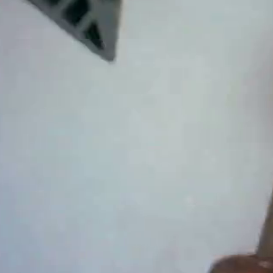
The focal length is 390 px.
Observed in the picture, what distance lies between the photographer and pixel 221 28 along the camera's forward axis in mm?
165

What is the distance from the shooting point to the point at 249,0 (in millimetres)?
159

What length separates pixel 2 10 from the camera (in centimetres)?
16.8

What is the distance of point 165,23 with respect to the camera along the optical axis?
0.544ft

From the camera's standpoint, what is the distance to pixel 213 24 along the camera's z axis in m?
0.165

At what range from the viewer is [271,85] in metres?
0.175

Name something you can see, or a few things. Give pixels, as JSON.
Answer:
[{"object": "white sheet", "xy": [52, 200]}]

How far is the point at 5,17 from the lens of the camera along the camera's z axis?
16.9cm
